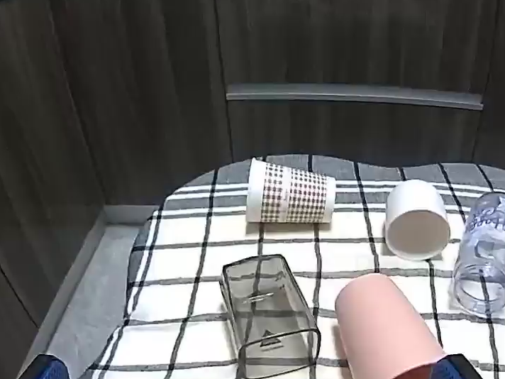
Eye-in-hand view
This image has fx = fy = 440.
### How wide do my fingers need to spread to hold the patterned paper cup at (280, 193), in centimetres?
That'd be about 5.8 centimetres.

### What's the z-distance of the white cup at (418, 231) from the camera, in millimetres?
Estimated at 418 millimetres.

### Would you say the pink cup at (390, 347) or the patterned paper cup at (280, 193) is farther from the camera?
The patterned paper cup is the more distant one.

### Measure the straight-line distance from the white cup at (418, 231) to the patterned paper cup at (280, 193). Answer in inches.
Just about 5.9 inches.

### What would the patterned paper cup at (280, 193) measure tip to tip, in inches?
around 3.7 inches

